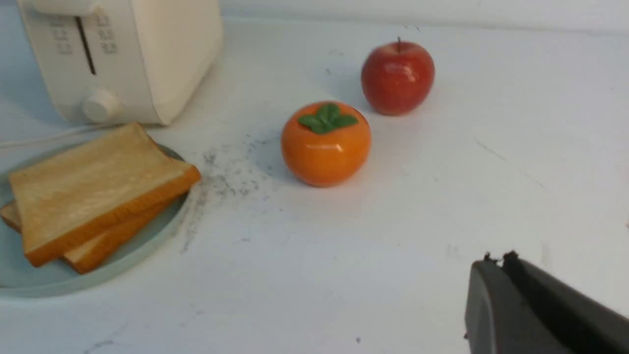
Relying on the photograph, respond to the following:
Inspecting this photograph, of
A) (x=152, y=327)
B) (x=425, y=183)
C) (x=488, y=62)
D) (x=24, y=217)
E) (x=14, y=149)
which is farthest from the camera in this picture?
(x=488, y=62)

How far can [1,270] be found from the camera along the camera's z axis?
1.074 feet

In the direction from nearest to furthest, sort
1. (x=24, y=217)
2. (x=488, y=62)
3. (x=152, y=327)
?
(x=152, y=327) → (x=24, y=217) → (x=488, y=62)

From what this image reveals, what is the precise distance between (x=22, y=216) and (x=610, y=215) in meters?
0.46

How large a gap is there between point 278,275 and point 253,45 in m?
0.46

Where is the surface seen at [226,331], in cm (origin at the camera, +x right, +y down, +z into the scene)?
(-6.3, 9.5, 29.0)

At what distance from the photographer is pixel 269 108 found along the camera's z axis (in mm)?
530

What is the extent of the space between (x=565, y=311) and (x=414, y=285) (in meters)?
0.23

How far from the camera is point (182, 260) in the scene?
34.1 centimetres

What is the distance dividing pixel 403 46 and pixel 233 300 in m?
0.32

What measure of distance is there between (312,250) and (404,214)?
87mm

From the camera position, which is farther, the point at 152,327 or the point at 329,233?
the point at 329,233

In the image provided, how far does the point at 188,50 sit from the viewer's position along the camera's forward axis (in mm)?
499

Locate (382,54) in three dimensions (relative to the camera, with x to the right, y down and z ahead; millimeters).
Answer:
(61, -137, 468)

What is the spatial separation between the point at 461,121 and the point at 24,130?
1.577 ft

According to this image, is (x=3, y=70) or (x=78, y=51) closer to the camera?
(x=78, y=51)

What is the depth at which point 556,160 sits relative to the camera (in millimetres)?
431

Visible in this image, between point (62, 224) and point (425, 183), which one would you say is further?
point (425, 183)

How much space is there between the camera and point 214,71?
0.62 m

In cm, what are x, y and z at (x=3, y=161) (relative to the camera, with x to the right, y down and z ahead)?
(-31.8, -2.3, 44.2)

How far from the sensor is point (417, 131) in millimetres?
481

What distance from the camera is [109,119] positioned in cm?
45.8

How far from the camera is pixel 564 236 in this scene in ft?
1.15
